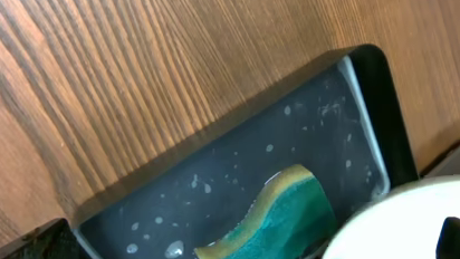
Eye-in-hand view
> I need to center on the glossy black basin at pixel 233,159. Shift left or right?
left
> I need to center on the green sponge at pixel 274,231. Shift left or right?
right
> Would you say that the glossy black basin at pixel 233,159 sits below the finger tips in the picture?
no
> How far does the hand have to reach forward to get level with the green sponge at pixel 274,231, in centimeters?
14.1 centimeters
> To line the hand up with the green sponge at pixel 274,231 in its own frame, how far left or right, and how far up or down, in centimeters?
right 1.3 centimeters, down 13.8 centimeters
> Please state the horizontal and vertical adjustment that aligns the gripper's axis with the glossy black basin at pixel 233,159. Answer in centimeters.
left 1.8 centimeters, down 8.9 centimeters
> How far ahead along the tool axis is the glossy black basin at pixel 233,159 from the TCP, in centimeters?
16.9 centimeters
